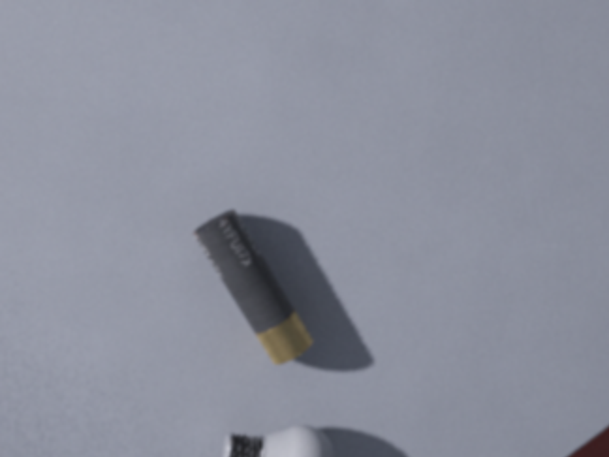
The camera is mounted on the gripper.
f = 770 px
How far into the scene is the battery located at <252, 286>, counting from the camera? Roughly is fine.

34 centimeters

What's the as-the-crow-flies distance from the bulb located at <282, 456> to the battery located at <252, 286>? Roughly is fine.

8 centimeters

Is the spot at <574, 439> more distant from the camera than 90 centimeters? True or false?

false

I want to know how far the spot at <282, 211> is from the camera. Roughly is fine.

36 centimeters

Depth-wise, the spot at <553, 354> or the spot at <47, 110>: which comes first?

the spot at <47, 110>

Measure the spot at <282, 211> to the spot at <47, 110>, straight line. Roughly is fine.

11 centimeters

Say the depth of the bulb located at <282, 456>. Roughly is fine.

34 centimeters

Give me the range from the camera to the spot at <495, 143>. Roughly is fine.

37 centimeters

